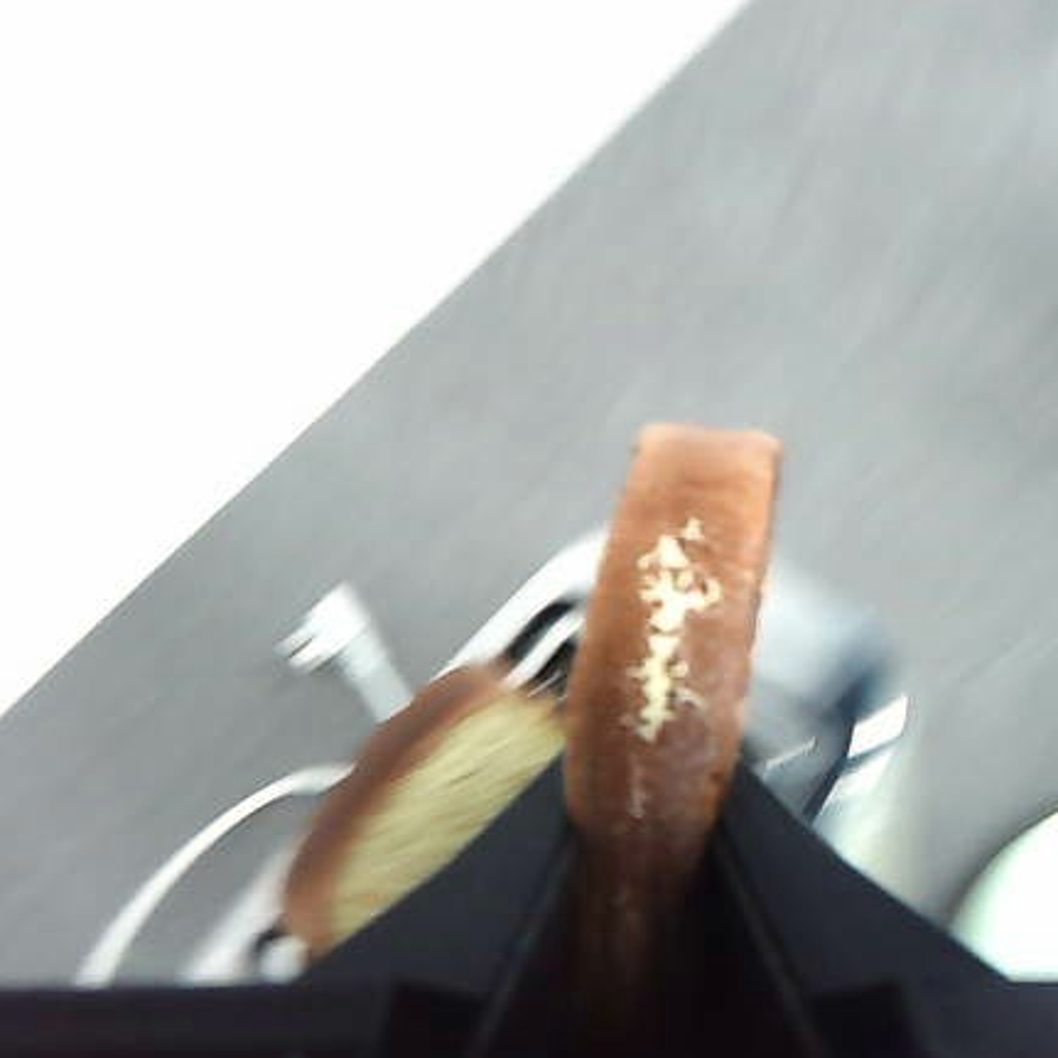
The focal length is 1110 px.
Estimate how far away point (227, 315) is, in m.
0.693
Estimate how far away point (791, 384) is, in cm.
71.4
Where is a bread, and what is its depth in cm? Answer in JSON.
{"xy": [443, 767], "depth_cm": 35.8}
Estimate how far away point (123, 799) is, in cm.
63.2
